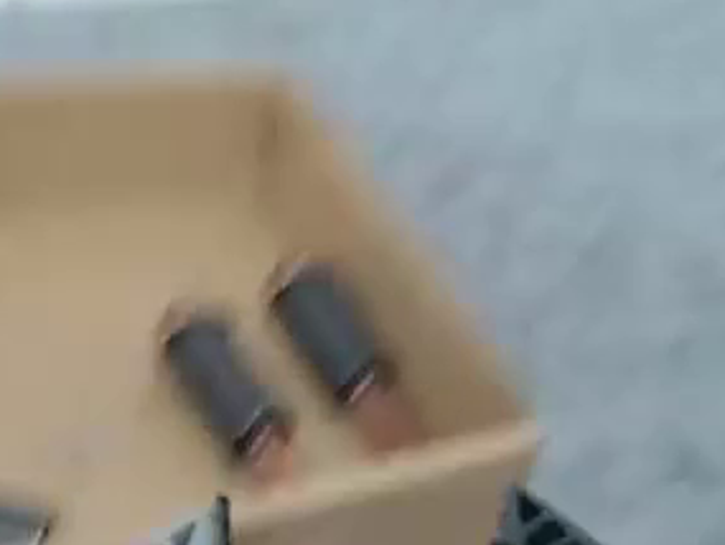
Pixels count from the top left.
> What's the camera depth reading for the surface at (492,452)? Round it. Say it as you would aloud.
Twenty-three centimetres.
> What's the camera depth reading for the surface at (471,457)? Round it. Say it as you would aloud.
Twenty-three centimetres.
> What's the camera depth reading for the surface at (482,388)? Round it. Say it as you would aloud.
Twenty-six centimetres.
